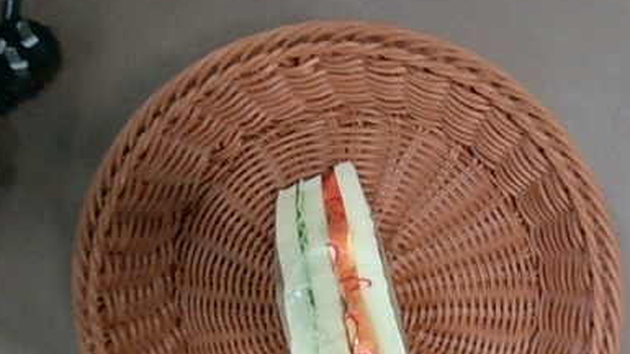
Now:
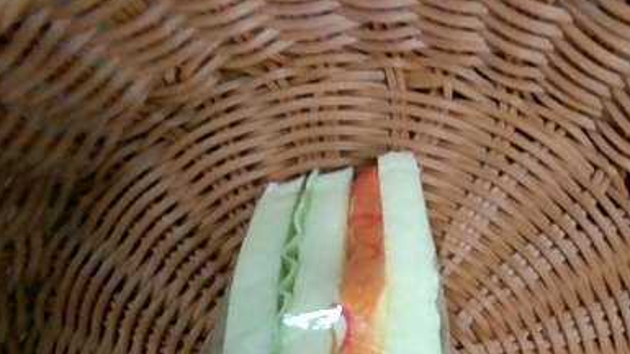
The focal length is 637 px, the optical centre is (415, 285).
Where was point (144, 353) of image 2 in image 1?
[234, 291]
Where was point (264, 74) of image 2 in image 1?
[264, 134]
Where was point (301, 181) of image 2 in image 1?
[295, 186]
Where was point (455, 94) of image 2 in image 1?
[365, 123]
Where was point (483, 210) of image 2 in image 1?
[393, 182]
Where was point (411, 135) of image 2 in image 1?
[346, 150]
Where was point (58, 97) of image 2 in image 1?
[168, 172]
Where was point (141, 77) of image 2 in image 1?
[204, 151]
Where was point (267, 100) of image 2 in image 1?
[269, 147]
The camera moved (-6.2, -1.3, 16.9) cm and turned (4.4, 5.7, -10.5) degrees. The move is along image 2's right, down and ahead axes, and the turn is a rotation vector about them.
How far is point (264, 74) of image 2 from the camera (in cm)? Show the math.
Match in image 1: (264, 134)
Lens distortion: small
With the camera's turn undone = (264, 134) rotated by (-4.4, -5.7, 10.5) degrees = (225, 150)
Shift in y = 150 - 74 = 76 px
Pixels from centre = 150 - 285 = -135 px
Depth = (focal length * move down - pixels from centre * move ahead) / shift = (637 * (-1.3) - (-135) * 16.9) / 76 = (-828.1 - (-2281.5)) / 76 = 1453.4 / 76 = 19.1 cm
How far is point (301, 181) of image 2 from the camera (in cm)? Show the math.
Match in image 1: (295, 186)
Lens distortion: small
With the camera's turn undone = (295, 186) rotated by (-4.4, -5.7, 10.5) degrees = (246, 207)
Shift in x = 246 - 301 = -55 px
Pixels from centre = 246 - 415 = -169 px
Depth = (focal length * move right - pixels from centre * move ahead) / shift = (637 * (-6.2) - (-169) * 16.9) / (-55) = (-3949.4 - (-2856.1)) / (-55) = -1093.3 / (-55) = 19.9 cm
